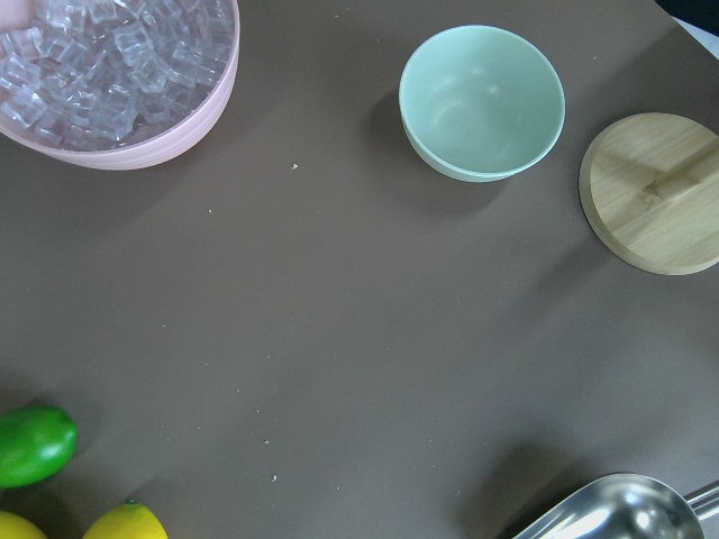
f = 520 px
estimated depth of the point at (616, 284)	44.5 cm.
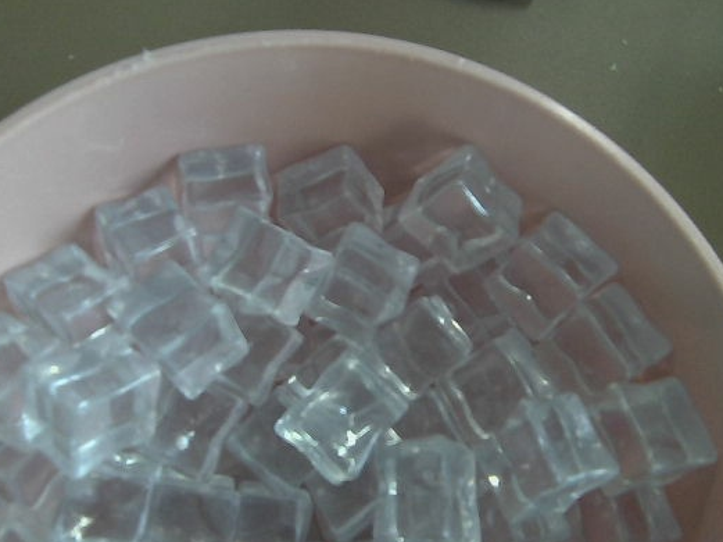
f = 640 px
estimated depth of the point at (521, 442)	15.9 cm.
